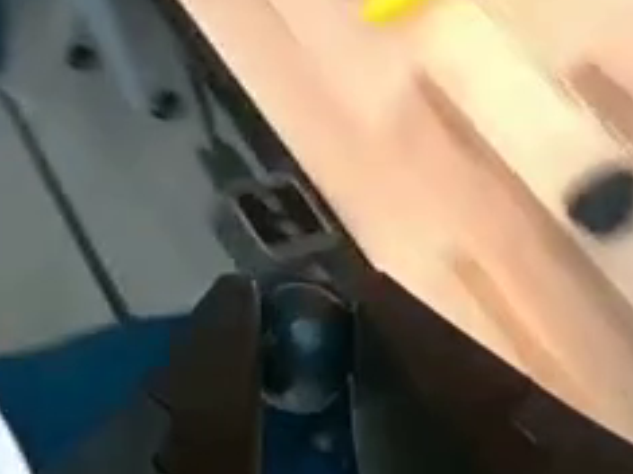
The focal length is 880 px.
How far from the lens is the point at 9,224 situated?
2.811m

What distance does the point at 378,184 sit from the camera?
0.428 m

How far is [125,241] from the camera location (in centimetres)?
226.7

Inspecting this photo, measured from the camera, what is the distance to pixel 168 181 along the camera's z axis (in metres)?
2.070

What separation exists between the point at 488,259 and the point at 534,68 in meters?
0.086

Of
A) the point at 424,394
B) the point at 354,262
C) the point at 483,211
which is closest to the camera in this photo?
the point at 424,394

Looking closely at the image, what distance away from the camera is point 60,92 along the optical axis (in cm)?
240.1

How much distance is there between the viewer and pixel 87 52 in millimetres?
2246

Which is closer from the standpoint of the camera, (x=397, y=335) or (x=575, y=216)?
(x=397, y=335)

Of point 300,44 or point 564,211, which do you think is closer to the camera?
point 564,211

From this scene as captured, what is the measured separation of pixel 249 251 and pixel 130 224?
186.4 cm

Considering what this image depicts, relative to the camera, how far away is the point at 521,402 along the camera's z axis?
73mm

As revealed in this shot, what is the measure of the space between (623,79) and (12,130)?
2.607m

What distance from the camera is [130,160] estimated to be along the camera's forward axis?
7.148 ft

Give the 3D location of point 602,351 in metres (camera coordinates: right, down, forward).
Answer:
(0.111, 0.044, 0.359)

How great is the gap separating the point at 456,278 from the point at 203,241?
1633 mm

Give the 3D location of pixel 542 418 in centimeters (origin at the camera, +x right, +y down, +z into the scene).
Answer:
(1.7, 1.4, 7.1)

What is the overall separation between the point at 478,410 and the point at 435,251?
0.340 meters

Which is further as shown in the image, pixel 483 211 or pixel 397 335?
pixel 483 211

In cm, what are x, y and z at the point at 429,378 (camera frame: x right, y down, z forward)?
(0.9, 1.2, 7.7)

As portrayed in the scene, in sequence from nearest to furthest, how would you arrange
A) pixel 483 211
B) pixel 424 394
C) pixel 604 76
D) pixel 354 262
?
pixel 424 394, pixel 604 76, pixel 483 211, pixel 354 262

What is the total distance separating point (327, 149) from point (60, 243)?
2236mm

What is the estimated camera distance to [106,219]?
232.0cm
